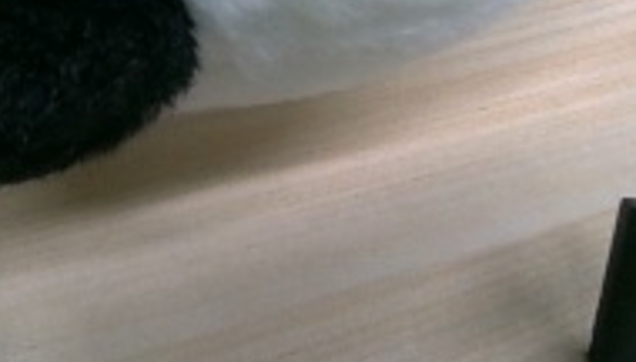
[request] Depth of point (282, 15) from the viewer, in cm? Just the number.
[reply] 6.5
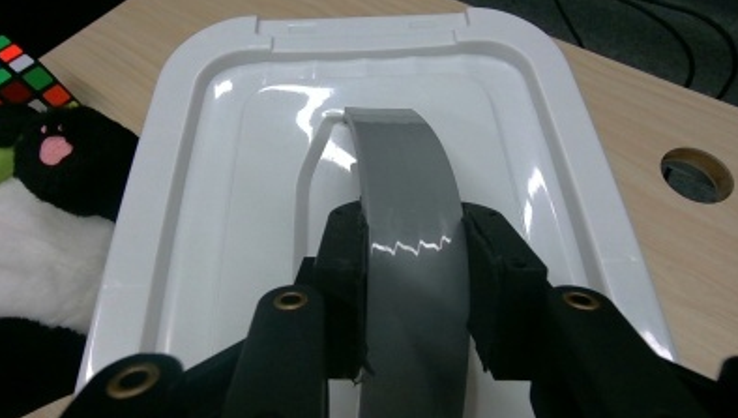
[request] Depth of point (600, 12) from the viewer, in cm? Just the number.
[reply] 132.3
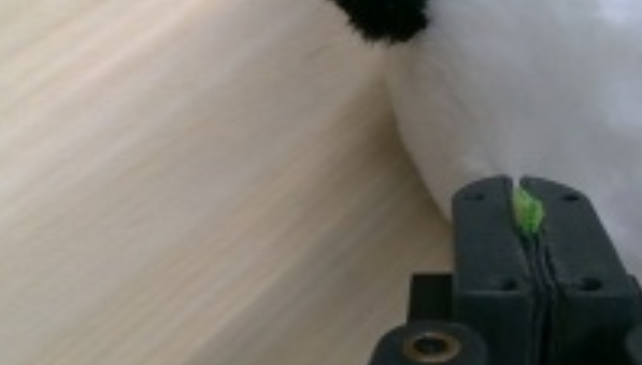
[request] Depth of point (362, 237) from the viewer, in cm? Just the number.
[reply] 16.0
